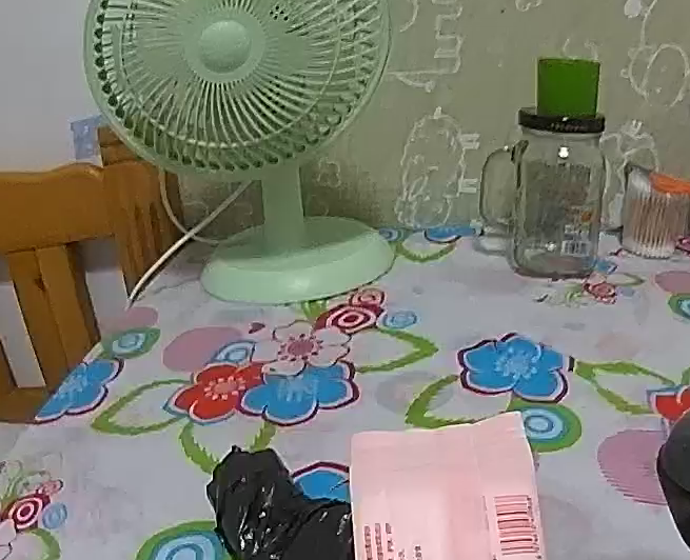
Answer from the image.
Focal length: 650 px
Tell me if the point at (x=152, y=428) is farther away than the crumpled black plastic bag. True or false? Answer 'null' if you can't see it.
true
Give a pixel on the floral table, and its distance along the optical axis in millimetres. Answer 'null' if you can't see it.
(x=343, y=366), 425 mm
